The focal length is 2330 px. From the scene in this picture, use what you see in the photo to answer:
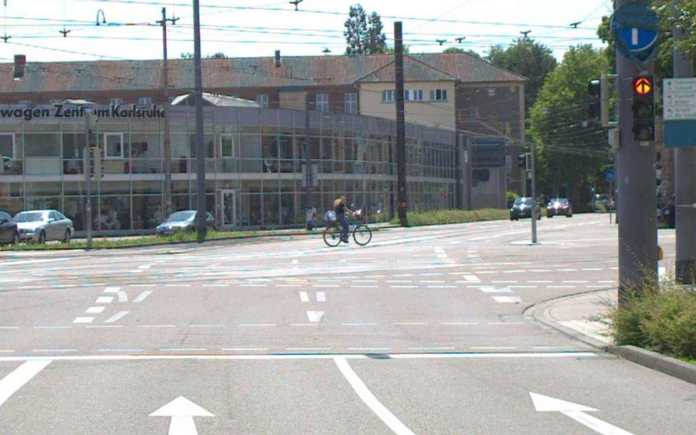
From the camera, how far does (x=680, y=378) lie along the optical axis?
21.5 meters

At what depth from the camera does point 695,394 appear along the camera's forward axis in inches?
778

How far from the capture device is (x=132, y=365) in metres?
23.1

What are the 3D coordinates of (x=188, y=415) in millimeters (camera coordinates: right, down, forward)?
(-1198, 1482, 17507)

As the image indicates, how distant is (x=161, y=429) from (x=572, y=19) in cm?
1366

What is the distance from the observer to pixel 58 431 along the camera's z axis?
16.1 metres

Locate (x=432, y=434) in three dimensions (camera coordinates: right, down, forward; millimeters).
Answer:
(574, 1477, 15983)

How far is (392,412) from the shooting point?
17844mm

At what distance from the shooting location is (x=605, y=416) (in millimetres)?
17635

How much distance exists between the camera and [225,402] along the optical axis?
18.6m

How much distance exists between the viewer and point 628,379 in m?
21.6

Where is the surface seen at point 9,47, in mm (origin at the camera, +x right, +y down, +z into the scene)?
(-10957, -5474, 75254)

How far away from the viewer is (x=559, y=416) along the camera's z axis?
17.7 m
